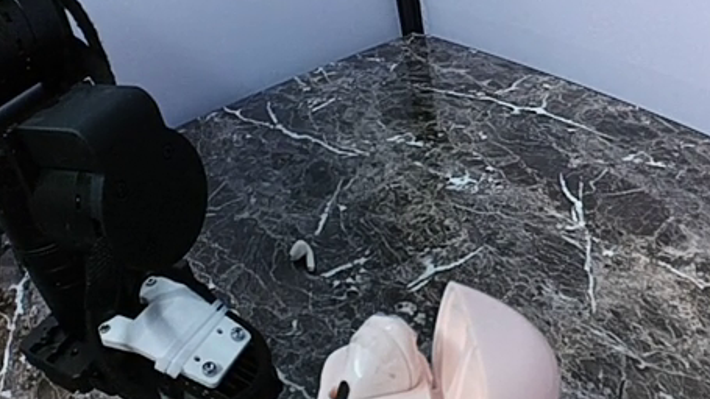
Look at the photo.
Seen from the camera, is the motion right or left when the hand shifts sideways from where the white earbud near column 384, row 363 is to where the lid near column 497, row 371 is? Return JSON.
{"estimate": "right"}
If the two vertical halves of the frame changed places, would the lid be found to the left of the centre line? Return JSON.
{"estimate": "yes"}
